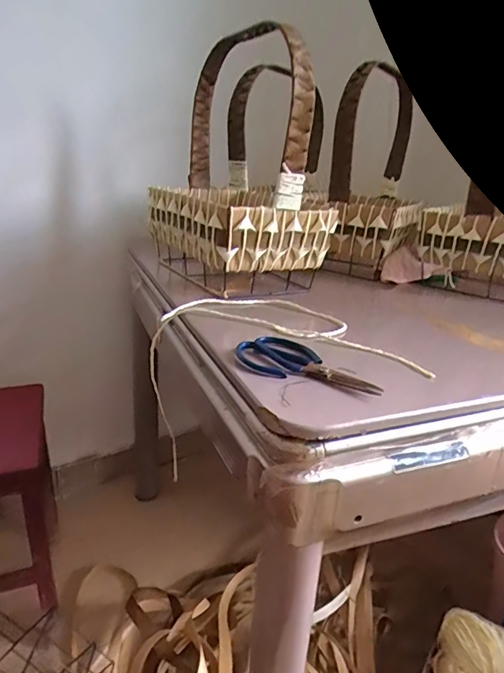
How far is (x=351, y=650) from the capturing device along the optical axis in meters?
0.994

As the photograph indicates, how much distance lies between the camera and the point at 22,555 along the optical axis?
1.278 m

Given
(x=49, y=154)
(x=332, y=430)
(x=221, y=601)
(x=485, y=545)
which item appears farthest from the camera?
(x=485, y=545)

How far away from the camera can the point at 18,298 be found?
119.5cm

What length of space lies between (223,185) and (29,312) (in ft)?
2.046

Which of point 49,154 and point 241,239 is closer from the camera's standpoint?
point 241,239

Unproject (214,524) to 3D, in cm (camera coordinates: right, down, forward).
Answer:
(-11.3, 56.9, 139.9)

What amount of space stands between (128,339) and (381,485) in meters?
1.065

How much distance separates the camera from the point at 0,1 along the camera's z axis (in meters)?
0.403

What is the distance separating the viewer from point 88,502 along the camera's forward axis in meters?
1.436

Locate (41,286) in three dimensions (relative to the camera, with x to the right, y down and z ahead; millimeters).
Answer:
(-551, -130, 1205)

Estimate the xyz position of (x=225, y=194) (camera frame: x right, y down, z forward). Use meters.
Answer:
(-0.062, -0.327, 1.060)

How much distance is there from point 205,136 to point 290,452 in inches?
32.87

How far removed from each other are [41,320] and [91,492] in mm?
569

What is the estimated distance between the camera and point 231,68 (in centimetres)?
96.9

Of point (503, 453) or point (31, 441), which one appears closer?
point (503, 453)

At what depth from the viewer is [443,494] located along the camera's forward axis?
0.498 m

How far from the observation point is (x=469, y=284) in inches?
35.85

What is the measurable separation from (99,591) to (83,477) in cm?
41.4

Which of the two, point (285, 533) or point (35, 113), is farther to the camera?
point (35, 113)

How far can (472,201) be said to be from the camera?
0.851 metres

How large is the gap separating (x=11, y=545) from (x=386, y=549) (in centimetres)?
102.2

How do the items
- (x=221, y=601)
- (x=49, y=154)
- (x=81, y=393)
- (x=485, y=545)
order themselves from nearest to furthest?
(x=49, y=154) → (x=221, y=601) → (x=485, y=545) → (x=81, y=393)
